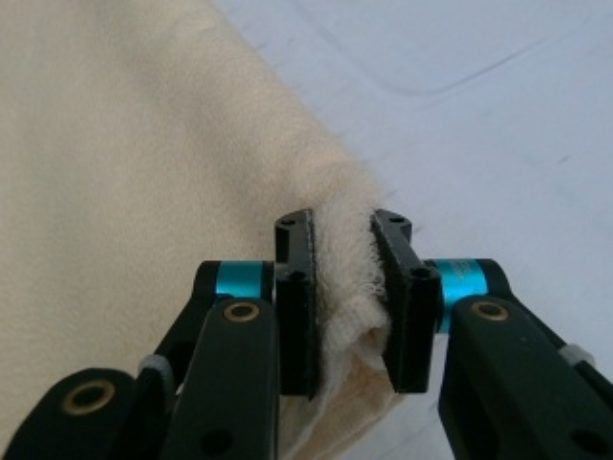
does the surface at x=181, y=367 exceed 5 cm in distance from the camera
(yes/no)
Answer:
yes
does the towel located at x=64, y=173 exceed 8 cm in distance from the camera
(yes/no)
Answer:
yes
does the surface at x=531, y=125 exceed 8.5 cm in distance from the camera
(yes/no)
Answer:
yes
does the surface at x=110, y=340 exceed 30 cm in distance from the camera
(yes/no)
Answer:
no
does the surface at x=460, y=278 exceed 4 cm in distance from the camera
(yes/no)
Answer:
yes
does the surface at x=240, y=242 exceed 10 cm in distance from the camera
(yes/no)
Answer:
yes
